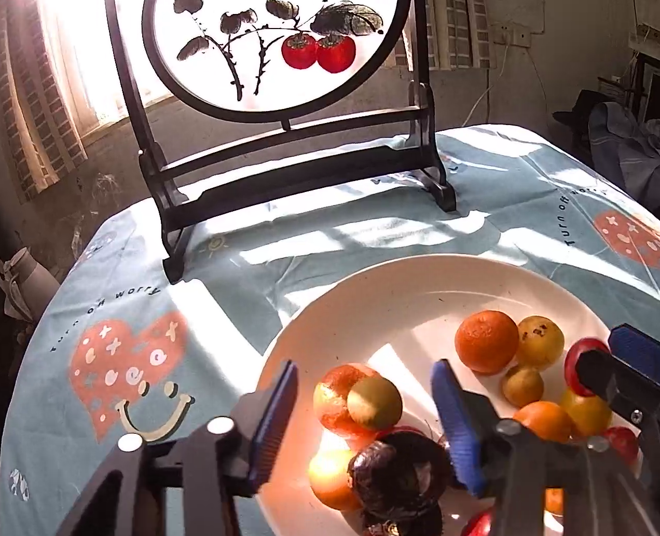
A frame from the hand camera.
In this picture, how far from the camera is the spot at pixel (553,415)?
5.1 inches
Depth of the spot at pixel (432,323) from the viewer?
9.3 inches
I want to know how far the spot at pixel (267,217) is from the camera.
15.9 inches
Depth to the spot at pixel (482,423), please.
2.9 inches
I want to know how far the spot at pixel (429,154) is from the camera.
14.5 inches
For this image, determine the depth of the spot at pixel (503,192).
14.2 inches
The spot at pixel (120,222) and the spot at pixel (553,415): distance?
26.2 inches
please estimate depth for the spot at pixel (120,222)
20.0 inches
